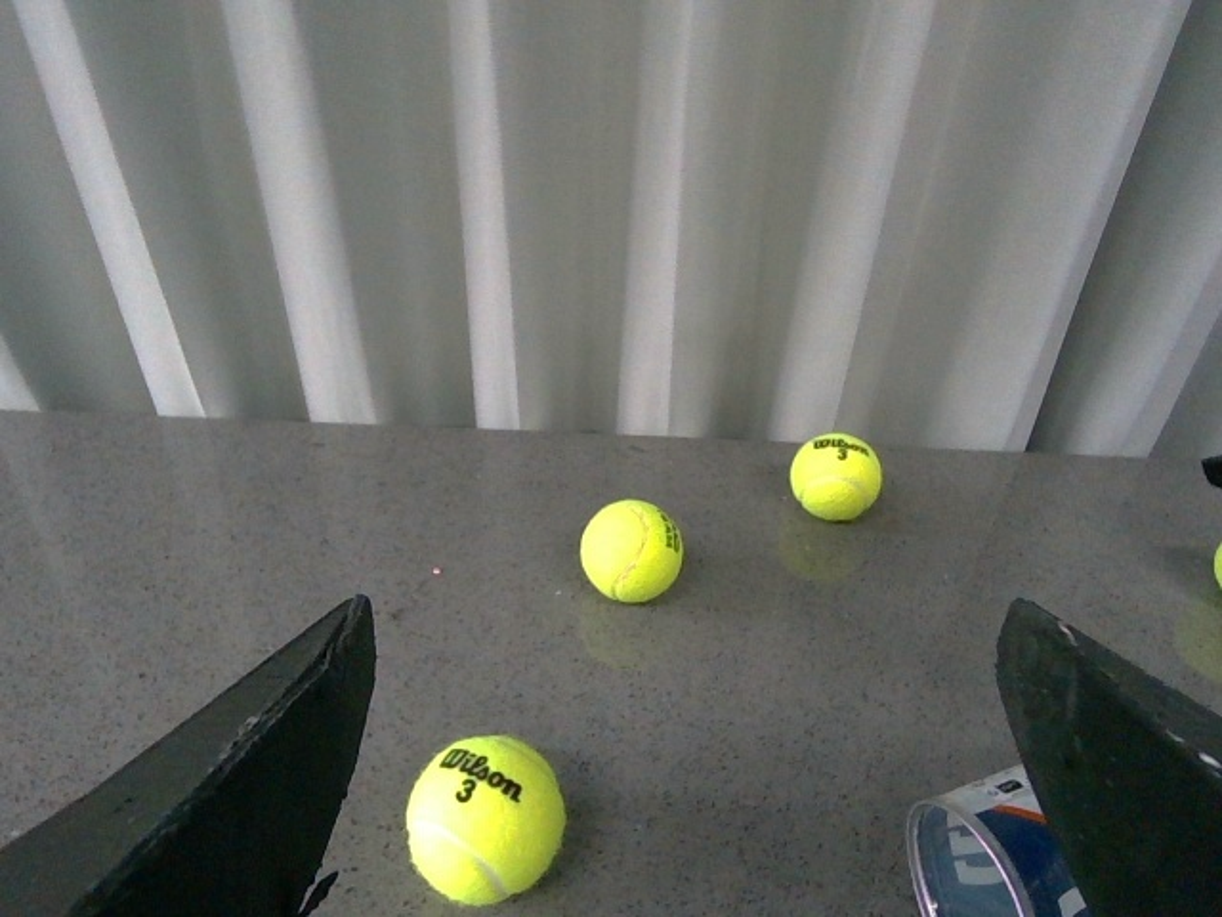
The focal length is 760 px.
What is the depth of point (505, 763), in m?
0.327
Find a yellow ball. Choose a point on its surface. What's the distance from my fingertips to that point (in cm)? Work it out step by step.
Where the fingertips would meet: at (676, 630), depth ≈ 10.2 cm
Yellow ball: at (485, 803), depth ≈ 31.3 cm
Forward = object depth - fingertip depth = 31.3 - 10.2 = 21.1 cm
Right of the fingertips ≈ -6.0 cm
Down from the fingertips ≈ 11.6 cm
Total distance = √(forward² + right² + down²) = √(21.1² + (-6.0)² + 11.6²) = 24.8 cm
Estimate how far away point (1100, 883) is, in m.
0.082
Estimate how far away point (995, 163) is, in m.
0.599
